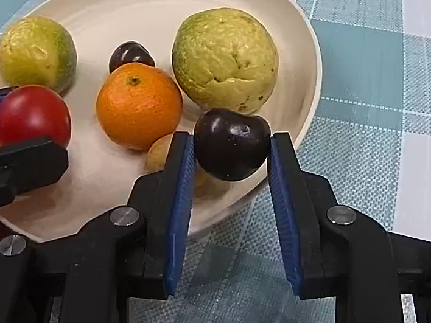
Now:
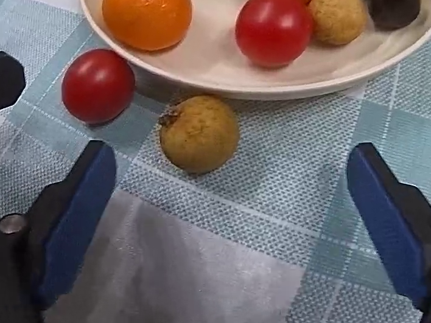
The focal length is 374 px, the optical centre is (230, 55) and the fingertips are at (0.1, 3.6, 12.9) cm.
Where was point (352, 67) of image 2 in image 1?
[202, 216]
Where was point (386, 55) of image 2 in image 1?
[235, 200]
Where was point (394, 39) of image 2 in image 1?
[243, 183]
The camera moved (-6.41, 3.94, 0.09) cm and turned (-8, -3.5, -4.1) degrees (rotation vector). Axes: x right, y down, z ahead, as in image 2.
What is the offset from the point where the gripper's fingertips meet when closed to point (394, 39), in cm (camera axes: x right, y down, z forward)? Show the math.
Same point in image 1: (243, 183)
Lens distortion: too large to triangulate
Estimated depth: about 16.7 cm
Right of the camera: about 7.9 cm
Down from the camera: about -0.7 cm
From the fingertips = (right, down, depth) - fingertips = (7.9, -0.7, 16.7) - (0.1, 3.6, 12.9) = (7.8, -4.3, 3.8) cm
Is that point where the fingertips would close? no
